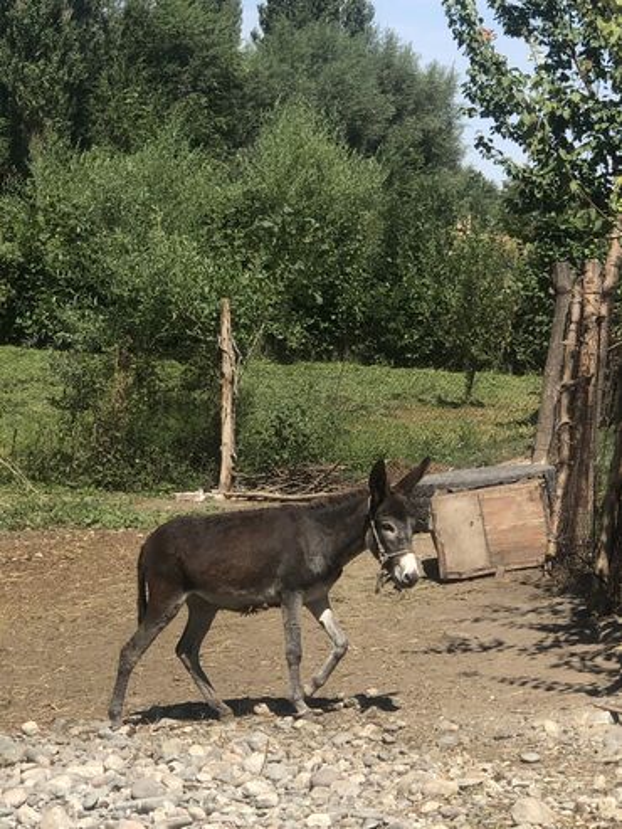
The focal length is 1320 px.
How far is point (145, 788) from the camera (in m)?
6.670
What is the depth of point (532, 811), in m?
6.129
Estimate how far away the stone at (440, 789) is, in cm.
656.2
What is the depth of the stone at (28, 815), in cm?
643.0
